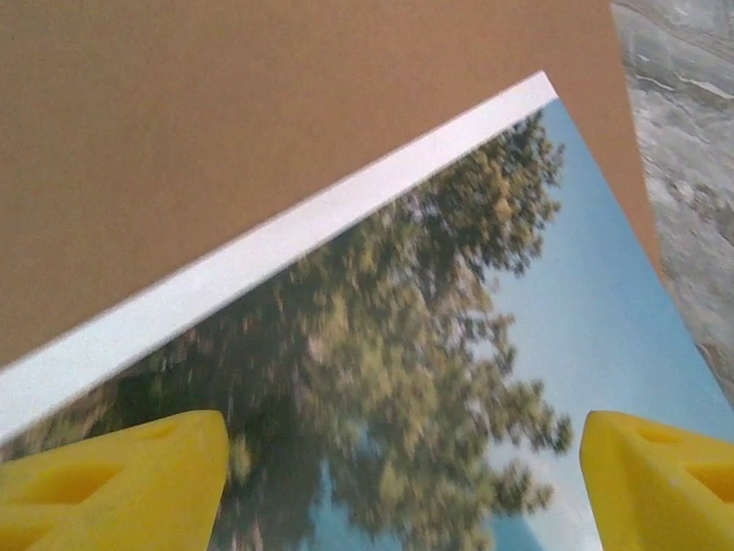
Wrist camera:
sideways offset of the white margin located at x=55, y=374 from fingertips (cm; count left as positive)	10
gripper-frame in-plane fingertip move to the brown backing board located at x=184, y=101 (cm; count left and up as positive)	8, 5
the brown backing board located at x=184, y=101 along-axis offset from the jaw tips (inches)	4
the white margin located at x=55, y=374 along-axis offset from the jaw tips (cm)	4
